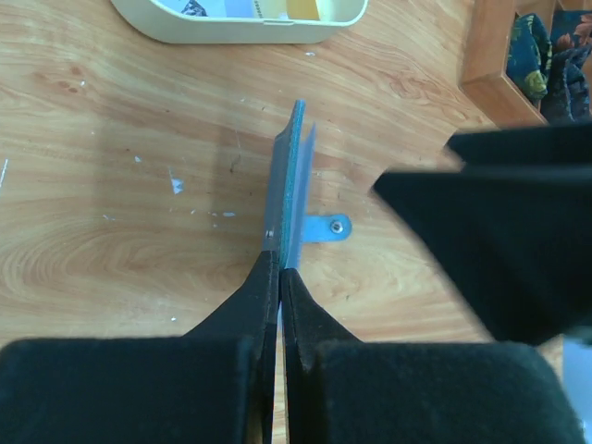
**Question:** Where along the depth axis is the spot at [116, 107], counting from the camera? I need it in millimeters.
**Answer:** 237 mm

**Question:** Where along the depth axis is the spot at [360, 38], counting from the camera? I need it in millimeters.
**Answer:** 365 mm

**Question:** Where along the depth axis is the spot at [466, 243], counting from the camera? I need it in millimeters.
**Answer:** 143 mm

**Question:** Where along the depth axis is the spot at [374, 36], counting from the camera? I need it in millimeters.
**Answer:** 376 mm

**Question:** Where along the depth axis is the spot at [249, 166], counting from the camera? I need it in millimeters.
**Answer:** 291 mm

**Question:** Where along the depth axis is the spot at [133, 70], counting from the camera? I need it in millimeters.
**Answer:** 244 mm

**Question:** Estimate how far from the lens the spot at [161, 356] is. I need it in millimeters.
**Answer:** 34 mm

